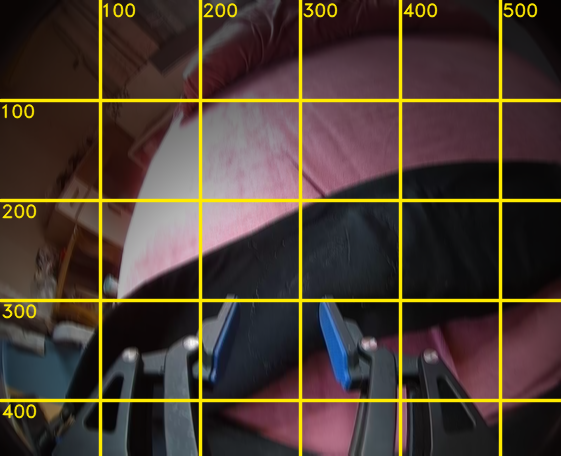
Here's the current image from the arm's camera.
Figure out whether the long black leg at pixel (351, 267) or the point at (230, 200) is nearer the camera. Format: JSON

{"result": "long black leg at pixel (351, 267)"}

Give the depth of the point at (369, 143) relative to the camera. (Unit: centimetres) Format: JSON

{"result_cm": 24.7}

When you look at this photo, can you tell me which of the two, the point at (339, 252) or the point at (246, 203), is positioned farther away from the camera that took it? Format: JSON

{"result": "point at (246, 203)"}

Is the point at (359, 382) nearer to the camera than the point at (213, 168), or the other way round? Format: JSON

{"result": "point at (359, 382)"}

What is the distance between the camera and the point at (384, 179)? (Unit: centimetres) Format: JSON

{"result_cm": 18.4}

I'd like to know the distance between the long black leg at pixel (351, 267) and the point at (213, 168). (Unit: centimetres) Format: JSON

{"result_cm": 33.6}

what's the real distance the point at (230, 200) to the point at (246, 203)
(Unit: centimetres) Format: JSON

{"result_cm": 3.5}

